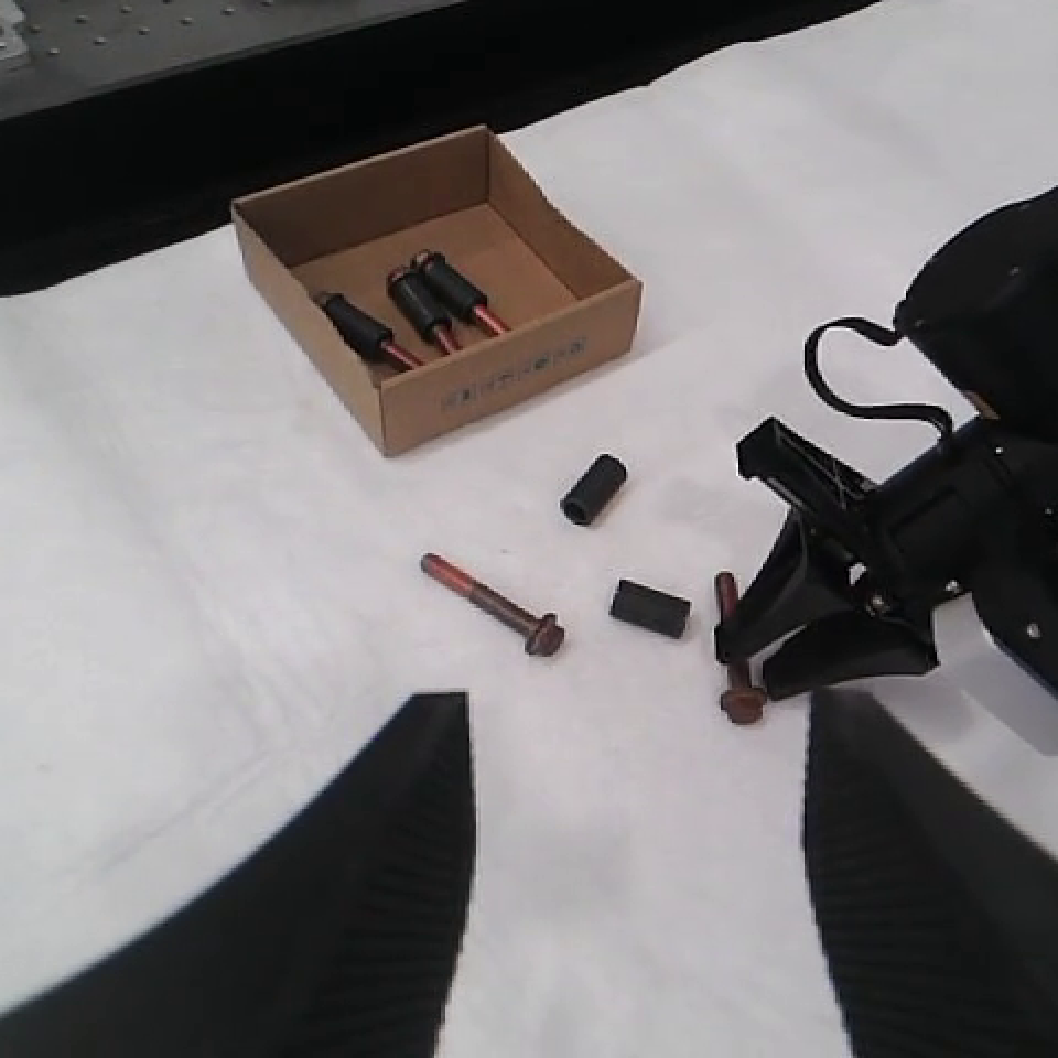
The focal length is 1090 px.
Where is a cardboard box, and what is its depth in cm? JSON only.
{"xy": [508, 389], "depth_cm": 55.2}
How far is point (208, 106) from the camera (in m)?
0.63
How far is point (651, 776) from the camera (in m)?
0.46
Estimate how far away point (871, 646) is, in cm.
39.6
